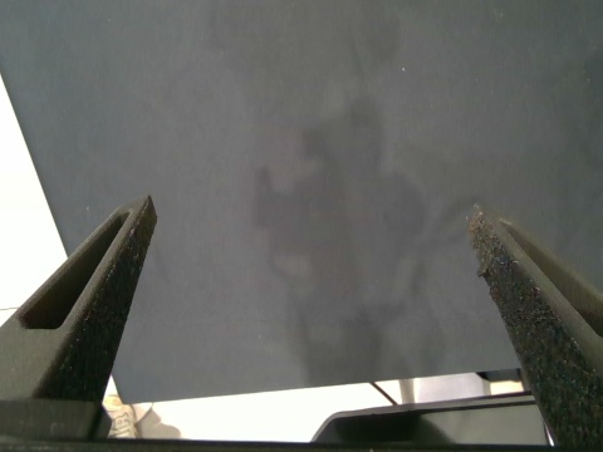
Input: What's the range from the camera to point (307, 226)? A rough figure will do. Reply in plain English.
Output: Point (307, 226) appears at a camera distance of 34 centimetres.
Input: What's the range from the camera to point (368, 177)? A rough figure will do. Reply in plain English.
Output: Point (368, 177) appears at a camera distance of 32 centimetres.
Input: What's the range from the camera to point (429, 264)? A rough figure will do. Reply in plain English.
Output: Point (429, 264) appears at a camera distance of 34 centimetres.
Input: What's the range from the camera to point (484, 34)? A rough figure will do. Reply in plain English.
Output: Point (484, 34) appears at a camera distance of 29 centimetres.
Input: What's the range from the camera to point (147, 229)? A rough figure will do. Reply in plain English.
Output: Point (147, 229) appears at a camera distance of 11 centimetres.
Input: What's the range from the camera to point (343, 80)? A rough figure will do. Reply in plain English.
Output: Point (343, 80) appears at a camera distance of 30 centimetres.
